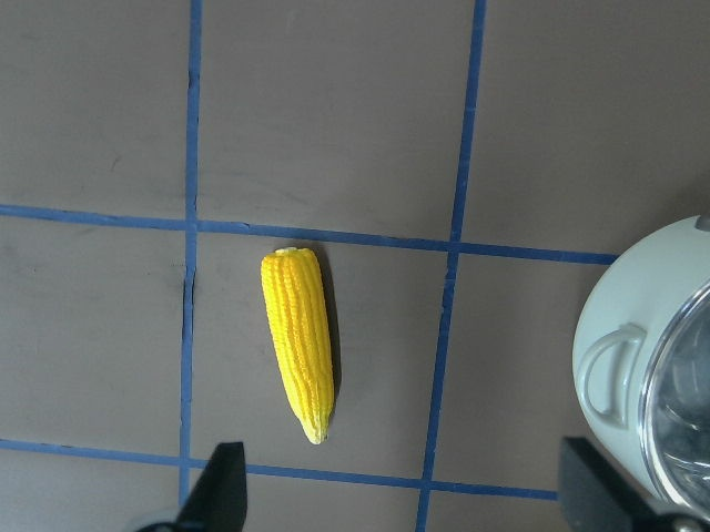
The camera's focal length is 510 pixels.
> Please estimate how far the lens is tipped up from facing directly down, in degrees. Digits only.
10
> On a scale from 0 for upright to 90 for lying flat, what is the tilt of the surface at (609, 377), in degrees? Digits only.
10
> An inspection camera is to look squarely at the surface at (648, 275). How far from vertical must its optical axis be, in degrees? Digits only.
87
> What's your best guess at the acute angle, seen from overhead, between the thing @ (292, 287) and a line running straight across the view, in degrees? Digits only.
82
